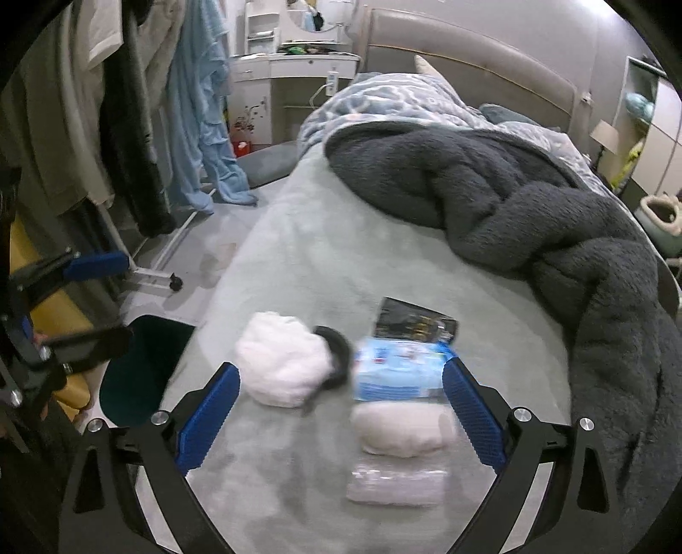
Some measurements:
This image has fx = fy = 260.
Query: What's the camera's distance to the dark foil wrapper seen at [416, 320]? Give it in centimetres.
Result: Approximately 21.8 cm
Query: Say the depth of the surface at [268, 308]. Give it in centimetres.
Result: Approximately 24.7 cm
Query: How far is it from the blue-and-white packet seen at [401, 371] over to the dark foil wrapper seen at [416, 320]? Give it in centimetres.
Result: Approximately 7.7 cm
Query: What depth does the camera see the pale wad seen at [405, 431] at? Give it in centimetres.
Result: Approximately 12.9 cm
Query: What's the distance to the blue-and-white packet seen at [401, 371] from the camera position? Give it in centimetres.
Result: Approximately 15.0 cm
